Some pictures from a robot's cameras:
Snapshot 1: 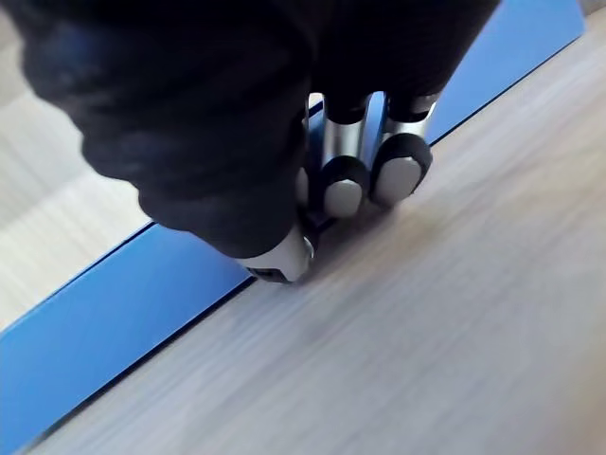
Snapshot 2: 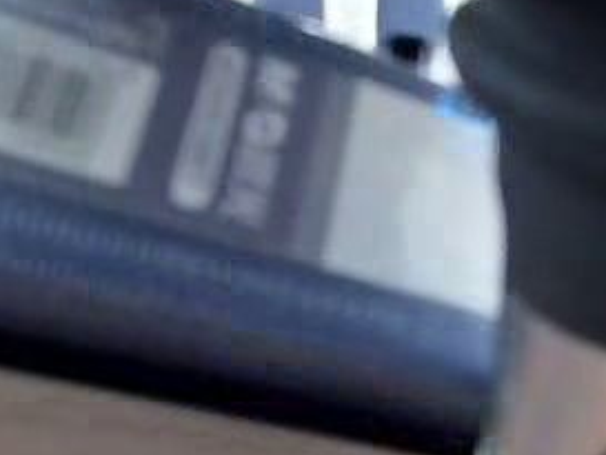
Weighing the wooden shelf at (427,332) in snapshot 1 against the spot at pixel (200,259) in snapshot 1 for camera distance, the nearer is the wooden shelf at (427,332) in snapshot 1.
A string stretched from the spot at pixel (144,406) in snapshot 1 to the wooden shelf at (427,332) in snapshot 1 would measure 11.4 centimeters.
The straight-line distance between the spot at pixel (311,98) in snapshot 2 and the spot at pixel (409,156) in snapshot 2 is 1.2 centimeters.
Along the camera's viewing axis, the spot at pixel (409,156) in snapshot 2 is 6.7 centimeters out.
